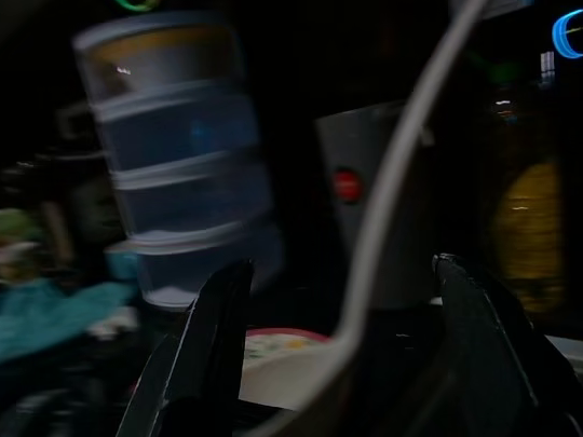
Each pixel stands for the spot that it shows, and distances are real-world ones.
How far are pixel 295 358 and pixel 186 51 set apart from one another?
0.437m

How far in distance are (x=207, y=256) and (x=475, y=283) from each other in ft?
1.953

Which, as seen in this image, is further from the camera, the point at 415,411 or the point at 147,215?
the point at 147,215

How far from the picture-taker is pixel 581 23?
42.8 centimetres

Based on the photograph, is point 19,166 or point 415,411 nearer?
point 415,411

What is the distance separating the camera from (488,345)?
79mm

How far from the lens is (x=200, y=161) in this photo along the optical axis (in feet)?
2.018

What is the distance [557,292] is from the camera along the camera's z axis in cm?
45.0

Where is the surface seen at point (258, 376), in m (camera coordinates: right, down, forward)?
(-0.031, 0.151, 0.426)

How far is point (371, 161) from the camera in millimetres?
471

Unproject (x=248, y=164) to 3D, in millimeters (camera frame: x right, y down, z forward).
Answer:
(-64, -82, 657)

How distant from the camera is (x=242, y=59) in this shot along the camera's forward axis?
658 millimetres

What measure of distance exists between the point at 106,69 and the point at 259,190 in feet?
0.893

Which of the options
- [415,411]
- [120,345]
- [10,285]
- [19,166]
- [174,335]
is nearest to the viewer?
[174,335]

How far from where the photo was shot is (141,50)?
1.944ft

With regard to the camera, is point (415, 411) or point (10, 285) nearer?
point (415, 411)

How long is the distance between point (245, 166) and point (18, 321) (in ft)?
1.413

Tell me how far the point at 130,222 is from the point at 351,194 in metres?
0.357

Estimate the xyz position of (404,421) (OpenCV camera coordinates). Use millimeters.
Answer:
(98, 176, 379)

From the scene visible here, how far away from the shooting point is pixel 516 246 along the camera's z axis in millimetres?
466

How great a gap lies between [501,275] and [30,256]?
0.933 metres

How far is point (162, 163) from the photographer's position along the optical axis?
24.61 inches

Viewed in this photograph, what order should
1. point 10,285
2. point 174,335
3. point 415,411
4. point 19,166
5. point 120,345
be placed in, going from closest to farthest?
point 174,335 → point 415,411 → point 120,345 → point 19,166 → point 10,285
